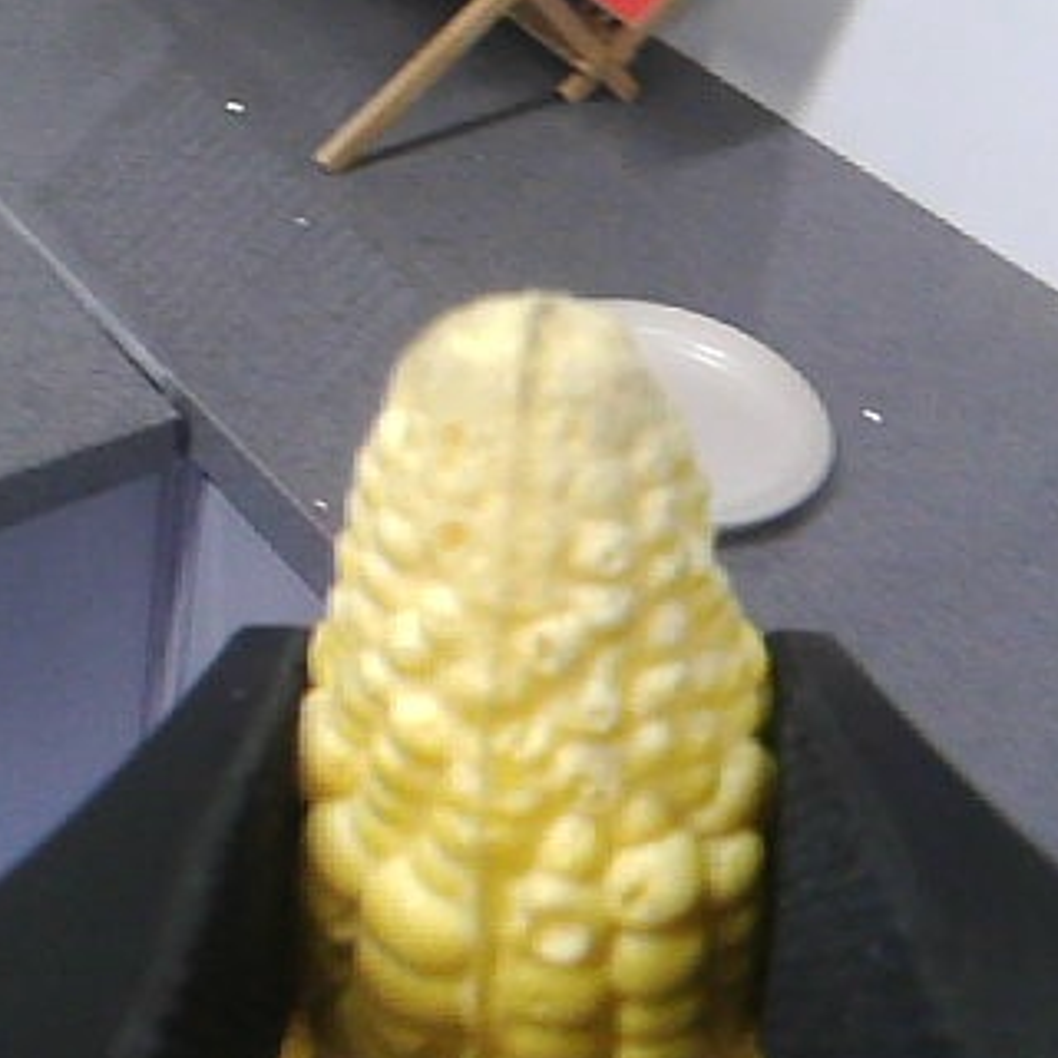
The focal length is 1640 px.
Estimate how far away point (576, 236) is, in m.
1.09
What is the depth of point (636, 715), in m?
0.10
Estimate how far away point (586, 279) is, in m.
1.05
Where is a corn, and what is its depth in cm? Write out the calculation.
Position in the image: (537, 699)
Endpoints: (302, 740), (755, 740)
Apparent size = 755 - 302 = 453 px
True size ≈ 3.0 cm
Distance = focal length * true size / apparent size = 1640 * 3.0 / 453 = 10.9 cm
